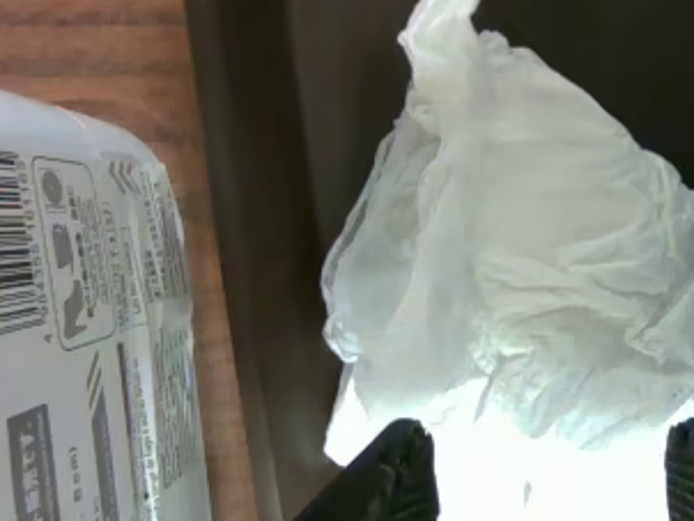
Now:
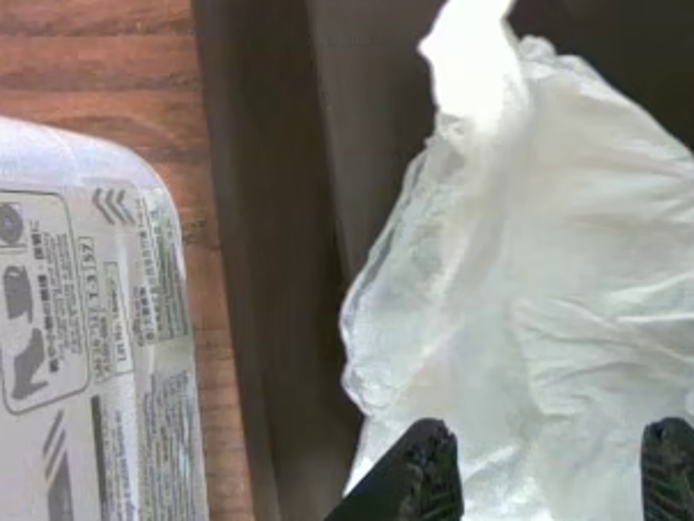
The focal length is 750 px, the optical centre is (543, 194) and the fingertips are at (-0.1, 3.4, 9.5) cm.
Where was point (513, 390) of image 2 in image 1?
[478, 333]
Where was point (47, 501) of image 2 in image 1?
[91, 427]
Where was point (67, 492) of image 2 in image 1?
[104, 422]
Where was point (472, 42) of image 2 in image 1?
[443, 37]
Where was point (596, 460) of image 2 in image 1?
[549, 389]
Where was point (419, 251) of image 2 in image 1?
[391, 218]
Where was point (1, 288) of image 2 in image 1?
[50, 241]
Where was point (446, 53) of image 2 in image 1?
[422, 46]
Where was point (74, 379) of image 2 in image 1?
[105, 326]
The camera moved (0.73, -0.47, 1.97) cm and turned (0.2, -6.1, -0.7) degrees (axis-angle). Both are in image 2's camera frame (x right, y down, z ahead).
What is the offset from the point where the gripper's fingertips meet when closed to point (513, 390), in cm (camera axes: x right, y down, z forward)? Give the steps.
Same point in image 1: (478, 333)
Lens distortion: small
Without the rotation = (478, 333) rotated by (-0.2, 6.1, 0.7) degrees = (556, 335)
Parallax in y = 335 - 390 = -55 px
Pixels from centre = 335 - 194 = 141 px
Depth = (focal length * move down - pixels from centre * move ahead) / parallax = (750 * (-0.47) - 141 * 1.97) / (-55) = (-352.5 - 277.77) / (-55) = -630.27 / (-55) = 11.5 cm
Right of the camera = (x - centre x) * depth / focal length = (513 - 543) * 11.5 / 750 = -0.5 cm
Down from the camera = (y - centre y) * depth / focal length = (390 - 194) * 11.5 / 750 = 3.0 cm
From the fingertips = (right, down, depth) - fingertips = (-0.5, 3.0, 11.5) - (-0.1, 3.4, 9.5) = (-0.4, -0.4, 2.0) cm
Between the fingers? no
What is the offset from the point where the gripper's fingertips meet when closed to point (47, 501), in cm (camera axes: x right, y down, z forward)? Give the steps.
Same point in image 1: (91, 427)
Lens distortion: small
Without the rotation = (91, 427) rotated by (-0.2, 6.1, 0.7) degrees = (191, 412)
Parallax in x = 191 - 47 = 144 px
Pixels from centre = 191 - 543 = -352 px
Depth = (focal length * move right - pixels from centre * move ahead) / parallax = (750 * 0.73 - (-352) * 1.97) / 144 = (547.5 - (-693.44)) / 144 = 1240.94 / 144 = 8.6 cm
Right of the camera = (x - centre x) * depth / focal length = (47 - 543) * 8.6 / 750 = -5.7 cm
Down from the camera = (y - centre y) * depth / focal length = (501 - 194) * 8.6 / 750 = 3.5 cm
From the fingertips = (right, down, depth) - fingertips = (-5.7, 3.5, 8.6) - (-0.1, 3.4, 9.5) = (-5.6, 0.1, -0.9) cm
Between the fingers? no
